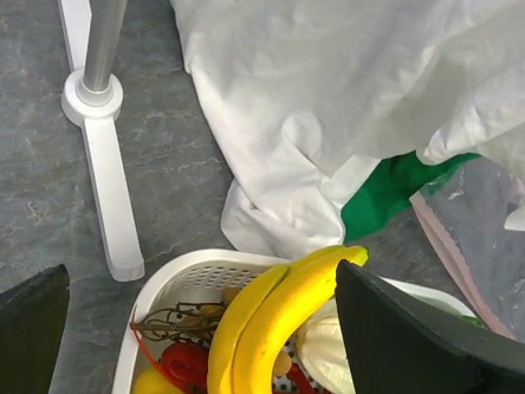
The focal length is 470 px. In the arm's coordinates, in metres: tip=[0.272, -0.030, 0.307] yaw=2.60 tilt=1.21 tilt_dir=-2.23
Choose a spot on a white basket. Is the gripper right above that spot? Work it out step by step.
White basket: pixel (196, 276)
Where the gripper would land: (106, 337)
Gap right in the image ≈ 0.071 m
Gap up in the image ≈ 0.051 m
Image right, in the arm's axes = (cos(yaw), sin(yaw)) = (cos(2.60), sin(2.60)) = (-0.857, 0.516)
Image up, in the arm's axes = (-sin(yaw), cos(yaw)) = (-0.516, -0.857)
Move = gap right × image right + gap up × image up = 0.071 × (-0.857, 0.516) + 0.051 × (-0.516, -0.857) = (-0.087, -0.007) m
Target = tip + move = (0.272, -0.030) + (-0.087, -0.007) = (0.185, -0.037) m
Distance to move = √((-0.087)² + (-0.007)²) = 0.087 m
Lined up (within 0.02 m)? 0.087 ≥ 0.02, so no
